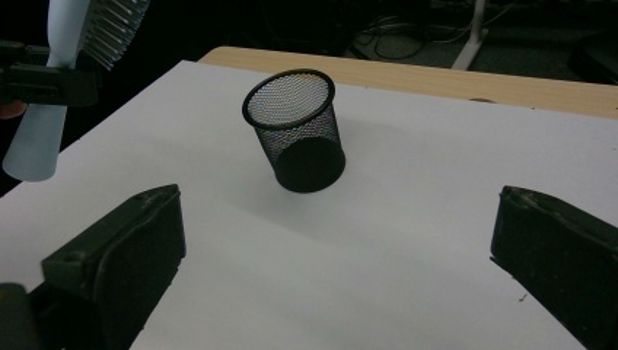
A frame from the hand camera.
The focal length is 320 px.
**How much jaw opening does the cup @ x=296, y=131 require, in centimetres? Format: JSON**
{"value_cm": 7.6}

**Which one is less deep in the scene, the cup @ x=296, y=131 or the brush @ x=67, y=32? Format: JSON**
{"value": "brush"}

